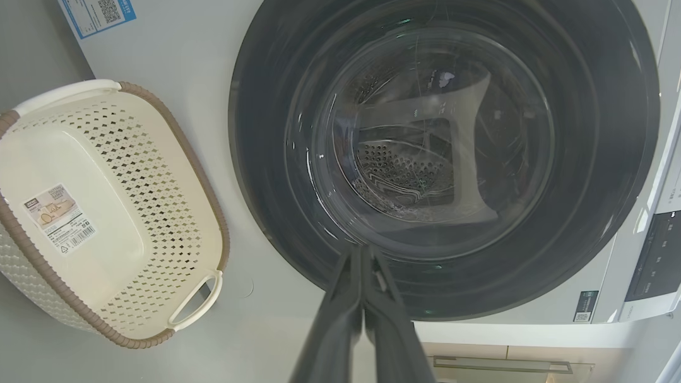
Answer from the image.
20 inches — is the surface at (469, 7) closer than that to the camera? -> Yes
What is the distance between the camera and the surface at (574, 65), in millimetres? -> Approx. 282 millimetres
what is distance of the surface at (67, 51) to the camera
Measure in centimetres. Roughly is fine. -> Approx. 39 centimetres
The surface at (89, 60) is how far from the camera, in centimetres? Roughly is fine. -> Approx. 40 centimetres
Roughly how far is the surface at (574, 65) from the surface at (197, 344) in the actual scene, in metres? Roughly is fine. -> Approx. 0.74 metres
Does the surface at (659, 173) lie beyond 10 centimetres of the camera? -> Yes
